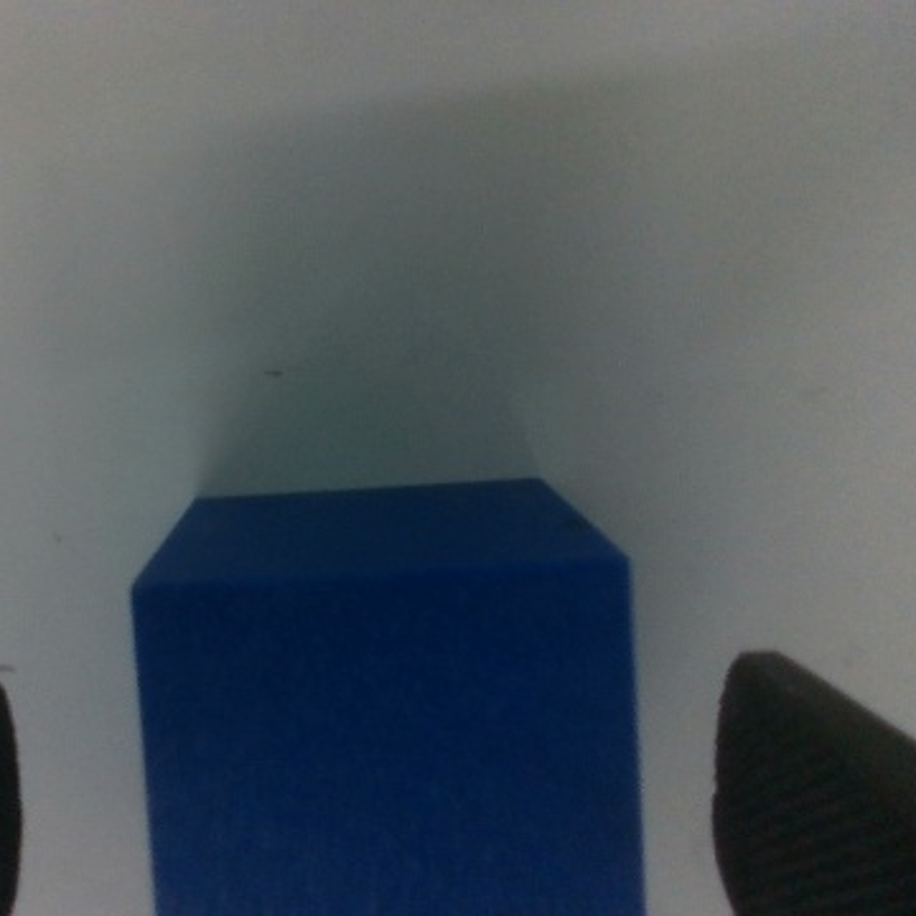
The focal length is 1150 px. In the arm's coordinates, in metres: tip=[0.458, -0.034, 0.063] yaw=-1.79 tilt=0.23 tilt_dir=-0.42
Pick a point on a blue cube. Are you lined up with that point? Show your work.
Blue cube: pixel (385, 627)
Where the gripper would land: (363, 756)
Gap right in the picture ≈ 0.003 m
Gap up in the picture ≈ 0.014 m
Picture right, in the arm's axes = (cos(yaw), sin(yaw)) = (cos(-1.79), sin(-1.79)) = (-0.217, -0.976)
Picture up, in the arm's axes = (-sin(yaw), cos(yaw)) = (0.976, -0.217)
Move = gap right * picture right + gap up * picture up = 0.003 * (-0.217, -0.976) + 0.014 * (0.976, -0.217) = (0.013, -0.006) m
Target = tip + move = (0.458, -0.034) + (0.013, -0.006) = (0.471, -0.040) m
Length of the move = sqrt(0.013^2 + (-0.006)^2) = 0.014 m
Lined up (within 0.02 m)? 0.014 < 0.02, so yes
